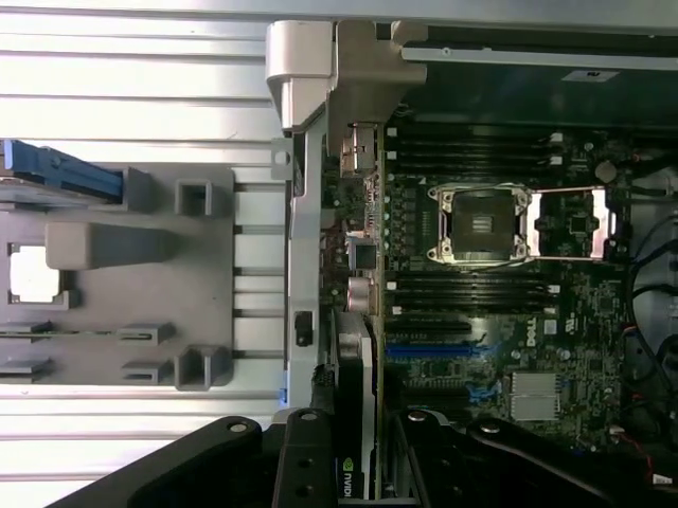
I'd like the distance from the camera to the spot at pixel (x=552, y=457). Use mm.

87 millimetres

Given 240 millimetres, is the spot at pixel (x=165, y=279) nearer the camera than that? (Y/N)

N

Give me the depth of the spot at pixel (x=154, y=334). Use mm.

366 millimetres

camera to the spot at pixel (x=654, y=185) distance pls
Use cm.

40.7 centimetres

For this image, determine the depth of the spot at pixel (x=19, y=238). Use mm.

380 millimetres

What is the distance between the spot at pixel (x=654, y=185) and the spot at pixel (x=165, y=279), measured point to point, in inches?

19.0 inches

